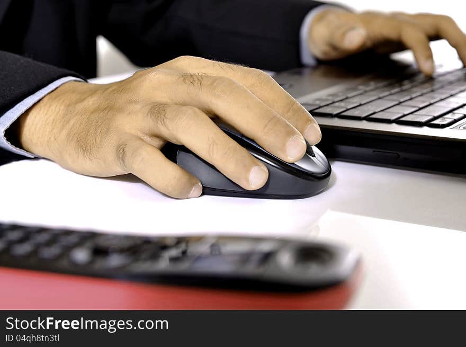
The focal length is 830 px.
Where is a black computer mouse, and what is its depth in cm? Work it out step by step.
Pixel: (278, 170)
Edge pixels: (164, 153), (329, 178)
Apparent size = √((329 - 164)² + (178 - 153)²) = 167 px
Real size ≈ 9.8 cm
Distance from the camera = focal length · real size / apparent size = 830 · 9.8 / 167 = 48.7 cm
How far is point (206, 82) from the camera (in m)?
0.497
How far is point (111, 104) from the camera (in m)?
0.531
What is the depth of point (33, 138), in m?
0.561
